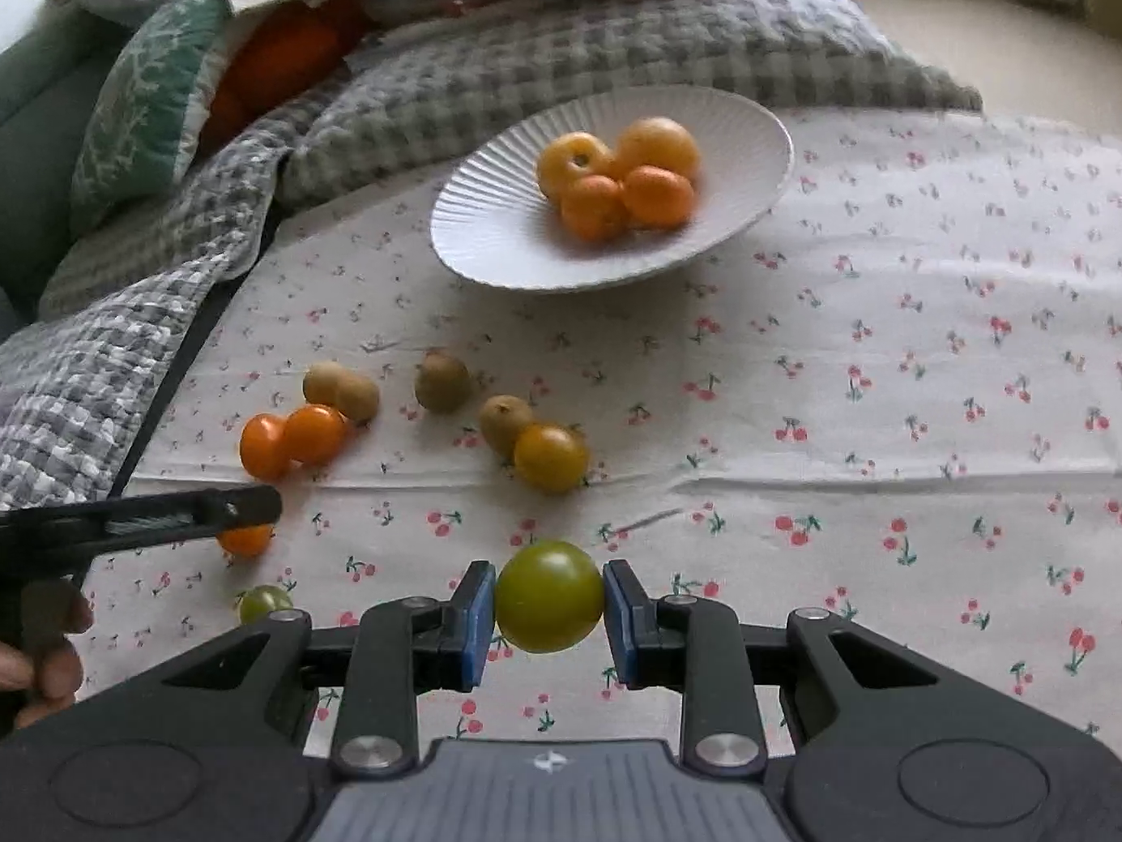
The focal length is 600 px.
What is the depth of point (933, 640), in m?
0.174
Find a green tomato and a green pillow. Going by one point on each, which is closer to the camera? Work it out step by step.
Green tomato: at (548, 596), depth ≈ 12.7 cm
Green pillow: at (147, 87), depth ≈ 46.7 cm
Comparison: 12.7 < 46.7
Closer: green tomato
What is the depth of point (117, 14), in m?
0.640
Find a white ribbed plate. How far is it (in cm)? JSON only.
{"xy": [488, 226], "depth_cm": 34.9}
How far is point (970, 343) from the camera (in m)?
0.234
